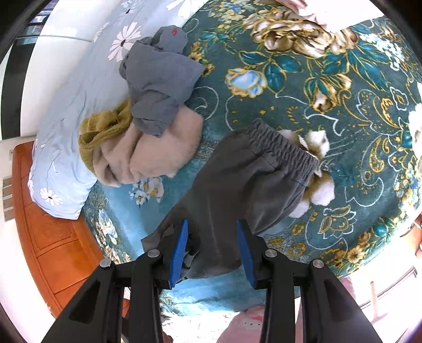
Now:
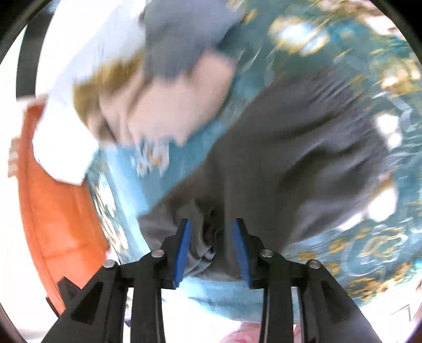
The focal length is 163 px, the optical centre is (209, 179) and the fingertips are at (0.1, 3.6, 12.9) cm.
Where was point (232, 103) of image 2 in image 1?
[205, 142]
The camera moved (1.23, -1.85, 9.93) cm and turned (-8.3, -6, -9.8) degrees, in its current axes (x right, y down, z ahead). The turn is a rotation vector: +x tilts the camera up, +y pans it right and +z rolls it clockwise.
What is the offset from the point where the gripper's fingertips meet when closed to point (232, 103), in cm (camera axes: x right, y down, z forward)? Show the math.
In image 1: (205, 142)
Lens distortion: too large to triangulate
Estimated depth ~ 19.4 cm
Right of the camera ~ 3.0 cm
Down from the camera ~ -9.9 cm
Offset = (right, down, depth) - fingertips = (3.0, -9.9, 19.4) - (0.1, 3.6, 12.9) = (2.9, -13.5, 6.5) cm
Would the fingertips close on that exact spot? no
